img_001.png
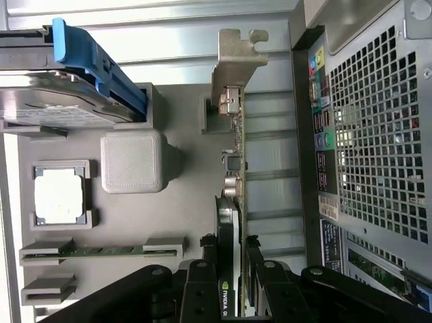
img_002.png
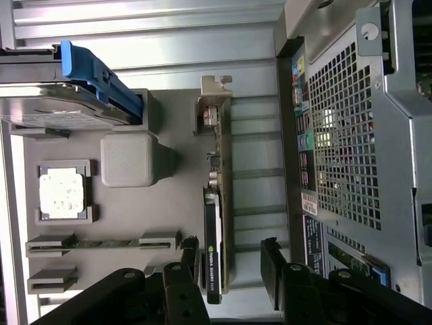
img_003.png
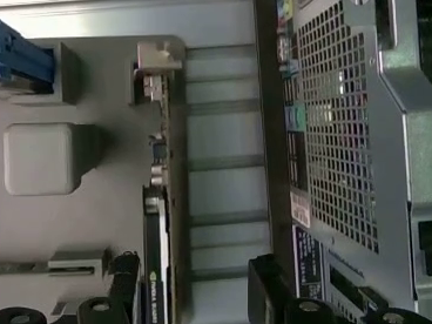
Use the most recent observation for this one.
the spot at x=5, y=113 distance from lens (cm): 31
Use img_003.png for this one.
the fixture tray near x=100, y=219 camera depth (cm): 32
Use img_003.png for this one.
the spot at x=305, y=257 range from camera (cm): 33
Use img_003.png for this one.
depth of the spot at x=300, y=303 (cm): 11
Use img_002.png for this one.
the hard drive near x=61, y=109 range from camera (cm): 17
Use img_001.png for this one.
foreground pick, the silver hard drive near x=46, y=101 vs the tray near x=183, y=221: silver hard drive
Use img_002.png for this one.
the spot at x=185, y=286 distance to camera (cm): 9
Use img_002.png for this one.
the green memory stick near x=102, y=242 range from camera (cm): 27
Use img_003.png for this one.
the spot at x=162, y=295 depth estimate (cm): 25
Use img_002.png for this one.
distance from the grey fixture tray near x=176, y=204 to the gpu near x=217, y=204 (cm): 9
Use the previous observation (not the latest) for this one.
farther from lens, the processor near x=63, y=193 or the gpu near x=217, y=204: processor
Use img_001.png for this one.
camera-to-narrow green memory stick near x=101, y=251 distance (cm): 24
